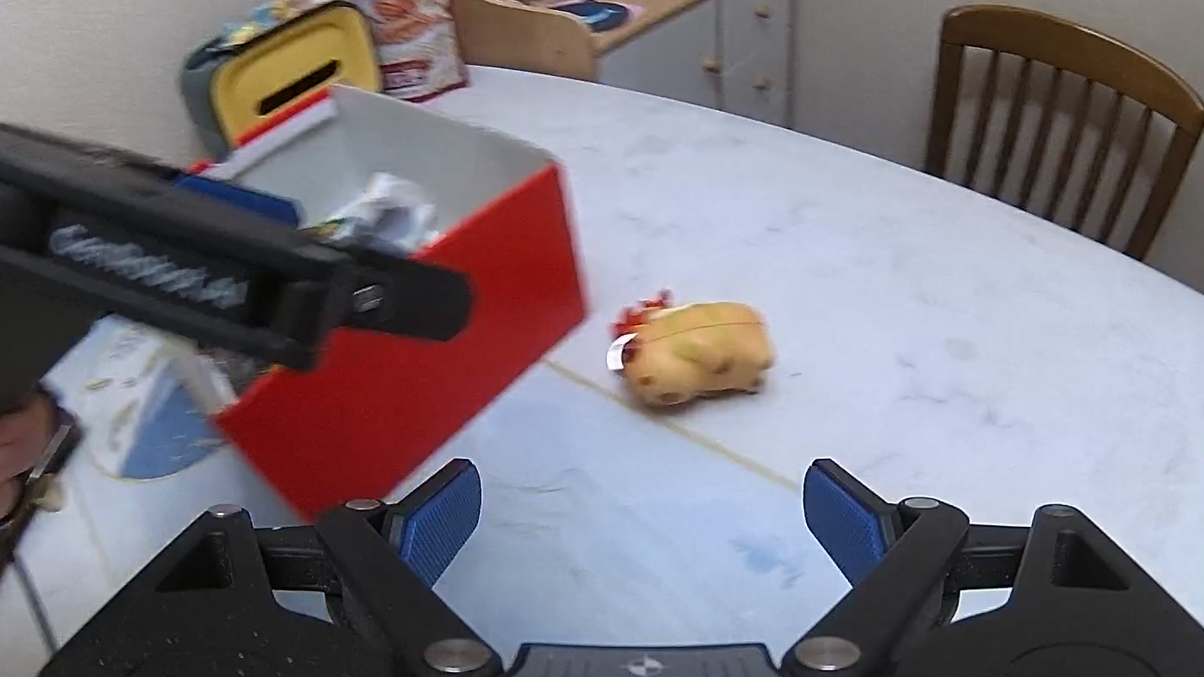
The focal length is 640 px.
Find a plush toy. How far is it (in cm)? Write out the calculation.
Pixel: (674, 355)
Edges: (682, 306), (697, 396)
Span in the image = √((697 − 682)² + (396 − 306)²) = 91 px
True span ≈ 4.4 cm
Depth = focal length × true span / span in the image = 640 × 4.4 / 91 = 30.9 cm
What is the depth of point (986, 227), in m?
0.407
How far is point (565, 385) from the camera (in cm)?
33.8
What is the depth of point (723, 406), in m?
0.323
